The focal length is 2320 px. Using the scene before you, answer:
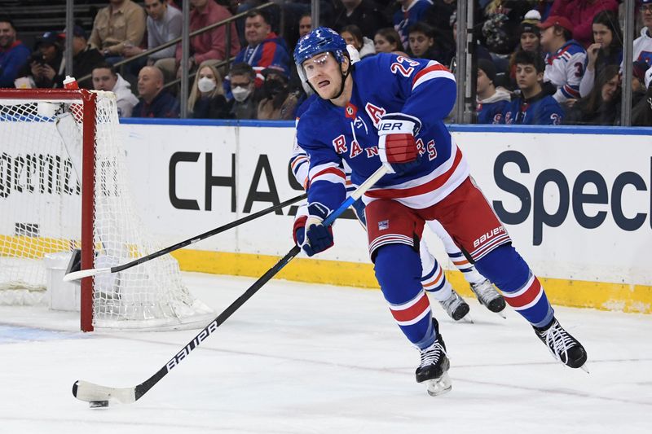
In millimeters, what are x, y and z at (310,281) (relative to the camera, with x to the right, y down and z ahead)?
(-87, 352, 12687)

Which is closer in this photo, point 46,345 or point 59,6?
point 46,345

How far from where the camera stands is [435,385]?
691cm

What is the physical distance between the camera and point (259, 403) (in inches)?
267

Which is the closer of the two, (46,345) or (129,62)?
(46,345)

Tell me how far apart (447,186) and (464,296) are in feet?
15.0

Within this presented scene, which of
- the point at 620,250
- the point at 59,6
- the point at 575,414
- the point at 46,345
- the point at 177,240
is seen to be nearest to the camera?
the point at 575,414

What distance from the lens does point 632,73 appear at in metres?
10.6

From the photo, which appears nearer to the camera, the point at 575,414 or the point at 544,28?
the point at 575,414

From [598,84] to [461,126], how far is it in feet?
3.09

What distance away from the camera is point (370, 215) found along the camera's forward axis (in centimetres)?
709

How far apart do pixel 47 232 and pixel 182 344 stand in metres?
4.03

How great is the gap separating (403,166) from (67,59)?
8984 millimetres

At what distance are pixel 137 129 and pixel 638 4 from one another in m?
4.43

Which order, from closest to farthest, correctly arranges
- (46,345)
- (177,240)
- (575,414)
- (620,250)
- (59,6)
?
(575,414), (46,345), (620,250), (177,240), (59,6)

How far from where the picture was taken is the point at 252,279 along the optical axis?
509 inches

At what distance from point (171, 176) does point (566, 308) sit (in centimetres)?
359

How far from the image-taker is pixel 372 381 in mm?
7504

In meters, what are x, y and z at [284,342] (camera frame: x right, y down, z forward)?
(-0.16, 0.49, 9.07)

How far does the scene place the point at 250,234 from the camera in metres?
13.1

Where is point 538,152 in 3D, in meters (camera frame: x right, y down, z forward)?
(1.00, -0.30, 10.92)

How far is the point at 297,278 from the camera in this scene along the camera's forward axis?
1278cm

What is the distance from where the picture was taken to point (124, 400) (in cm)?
660
